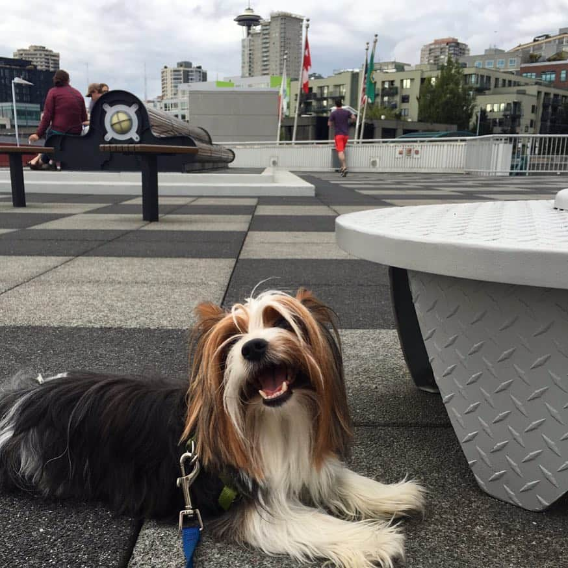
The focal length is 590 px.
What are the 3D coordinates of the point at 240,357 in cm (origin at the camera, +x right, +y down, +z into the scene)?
(-11, 19, 153)

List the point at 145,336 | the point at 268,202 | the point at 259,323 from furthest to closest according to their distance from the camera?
the point at 268,202, the point at 145,336, the point at 259,323

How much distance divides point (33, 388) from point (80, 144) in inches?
475

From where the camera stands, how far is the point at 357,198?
13664 mm

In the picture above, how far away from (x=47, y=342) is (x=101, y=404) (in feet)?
5.83

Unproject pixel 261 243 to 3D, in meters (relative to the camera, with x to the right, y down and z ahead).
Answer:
(-0.28, -0.50, 7.35)

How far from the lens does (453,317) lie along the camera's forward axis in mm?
2025

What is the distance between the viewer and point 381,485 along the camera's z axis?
2.08 m

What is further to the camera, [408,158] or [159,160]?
[408,158]

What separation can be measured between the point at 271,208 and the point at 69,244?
4.94 meters

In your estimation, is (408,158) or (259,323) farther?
(408,158)

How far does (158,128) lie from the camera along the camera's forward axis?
43.1ft

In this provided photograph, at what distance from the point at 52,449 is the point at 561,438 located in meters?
1.69

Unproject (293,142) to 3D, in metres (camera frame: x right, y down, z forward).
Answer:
(0.51, -7.64, 31.95)

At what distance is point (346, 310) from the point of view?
4438 mm

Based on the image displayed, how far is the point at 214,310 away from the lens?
1.72 metres

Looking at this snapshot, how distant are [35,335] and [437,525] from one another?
9.06ft

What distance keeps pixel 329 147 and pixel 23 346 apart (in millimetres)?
29093

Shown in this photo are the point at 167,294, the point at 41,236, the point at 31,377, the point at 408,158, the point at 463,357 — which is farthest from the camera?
the point at 408,158

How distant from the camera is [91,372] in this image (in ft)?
7.67

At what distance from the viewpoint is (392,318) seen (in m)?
4.27

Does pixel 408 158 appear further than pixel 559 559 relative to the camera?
Yes

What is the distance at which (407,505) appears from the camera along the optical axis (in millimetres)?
1990
